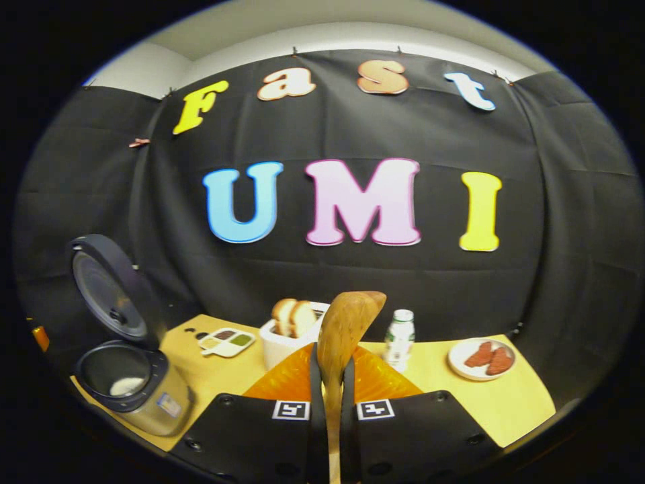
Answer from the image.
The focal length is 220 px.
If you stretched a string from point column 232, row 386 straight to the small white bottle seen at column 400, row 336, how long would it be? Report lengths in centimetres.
about 43.4 cm
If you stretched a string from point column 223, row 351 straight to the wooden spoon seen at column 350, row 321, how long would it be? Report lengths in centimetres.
about 59.9 cm
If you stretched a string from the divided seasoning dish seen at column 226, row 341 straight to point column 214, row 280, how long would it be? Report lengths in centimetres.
about 30.9 cm
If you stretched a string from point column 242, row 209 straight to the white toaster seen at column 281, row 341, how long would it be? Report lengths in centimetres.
about 55.9 cm
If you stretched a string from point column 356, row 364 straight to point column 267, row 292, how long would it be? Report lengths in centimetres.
about 72.4 cm
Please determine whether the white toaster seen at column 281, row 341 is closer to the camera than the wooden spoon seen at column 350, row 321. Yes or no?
no
